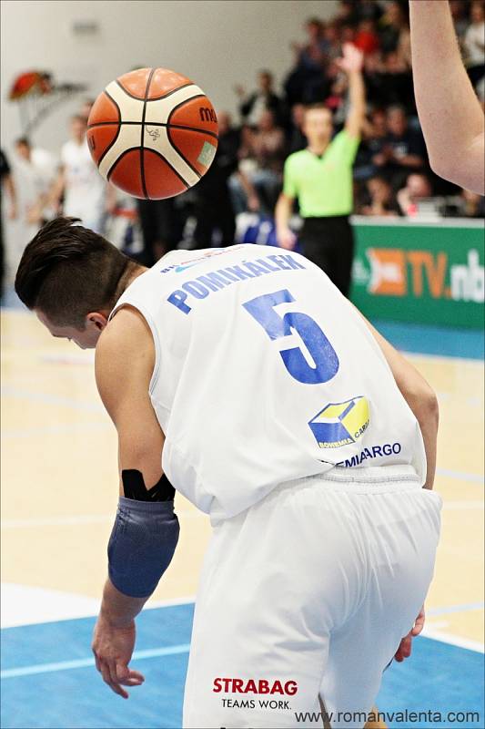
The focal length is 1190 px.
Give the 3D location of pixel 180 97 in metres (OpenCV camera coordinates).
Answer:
(-0.19, -0.83, 3.72)

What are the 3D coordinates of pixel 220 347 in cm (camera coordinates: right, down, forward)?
(-4, -3, 226)

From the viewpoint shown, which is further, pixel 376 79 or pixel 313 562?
pixel 376 79

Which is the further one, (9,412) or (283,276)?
(9,412)

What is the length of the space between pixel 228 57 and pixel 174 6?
1.38 metres

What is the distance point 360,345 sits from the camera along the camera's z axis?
2.36m

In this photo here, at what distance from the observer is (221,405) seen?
2.23 meters

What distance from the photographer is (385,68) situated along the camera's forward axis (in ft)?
58.5

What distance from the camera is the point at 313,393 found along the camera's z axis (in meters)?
2.24

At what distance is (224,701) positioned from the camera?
2.10 metres

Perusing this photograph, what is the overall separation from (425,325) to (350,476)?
11541 mm

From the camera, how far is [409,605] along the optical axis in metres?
2.26

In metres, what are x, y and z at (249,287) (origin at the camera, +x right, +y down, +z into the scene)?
(0.01, -0.15, 2.34)

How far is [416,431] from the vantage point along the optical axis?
7.82 ft

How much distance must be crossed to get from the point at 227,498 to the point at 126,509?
1.03 feet

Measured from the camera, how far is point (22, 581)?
17.0 ft

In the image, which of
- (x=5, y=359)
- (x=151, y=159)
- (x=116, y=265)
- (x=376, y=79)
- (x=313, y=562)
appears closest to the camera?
(x=313, y=562)

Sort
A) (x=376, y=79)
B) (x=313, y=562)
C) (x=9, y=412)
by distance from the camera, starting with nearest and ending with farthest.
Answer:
(x=313, y=562)
(x=9, y=412)
(x=376, y=79)

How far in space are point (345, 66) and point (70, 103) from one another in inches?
542

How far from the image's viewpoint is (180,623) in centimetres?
470

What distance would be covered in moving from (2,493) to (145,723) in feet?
9.97

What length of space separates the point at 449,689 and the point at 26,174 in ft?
55.5
